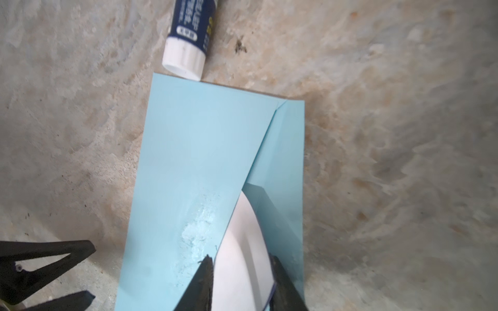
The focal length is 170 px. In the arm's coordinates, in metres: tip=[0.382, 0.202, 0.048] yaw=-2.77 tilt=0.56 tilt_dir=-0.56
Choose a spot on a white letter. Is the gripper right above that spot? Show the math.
White letter: pixel (242, 242)
Where the gripper would land: (238, 267)
Offset right in the picture: about 0.000 m
Offset up in the picture: about 0.009 m
Picture right, in the arm's axes = (cos(yaw), sin(yaw)) = (cos(-2.77), sin(-2.77)) = (-0.932, -0.363)
Picture up, in the arm's axes = (-sin(yaw), cos(yaw)) = (0.363, -0.932)
Move = offset right * picture right + offset up * picture up = 0.000 * (-0.932, -0.363) + 0.009 * (0.363, -0.932) = (0.003, -0.008) m
Target = tip + move = (0.382, 0.202) + (0.003, -0.008) = (0.385, 0.194) m
Length of the move = sqrt(0.003^2 + (-0.008)^2) = 0.009 m
Lined up (within 0.02 m)? 0.009 < 0.02, so yes
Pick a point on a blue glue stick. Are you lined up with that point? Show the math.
Blue glue stick: pixel (188, 40)
Where the gripper would land: (238, 267)
Offset right in the picture: about -0.031 m
Offset up in the picture: about 0.121 m
Picture right, in the arm's axes = (cos(yaw), sin(yaw)) = (cos(-2.77), sin(-2.77)) = (-0.932, -0.363)
Picture up, in the arm's axes = (-sin(yaw), cos(yaw)) = (0.363, -0.932)
Move = offset right * picture right + offset up * picture up = -0.031 * (-0.932, -0.363) + 0.121 * (0.363, -0.932) = (0.073, -0.102) m
Target = tip + move = (0.382, 0.202) + (0.073, -0.102) = (0.455, 0.100) m
Length of the move = sqrt(0.073^2 + (-0.102)^2) = 0.125 m
Lined up (within 0.02 m)? 0.125 >= 0.02, so no
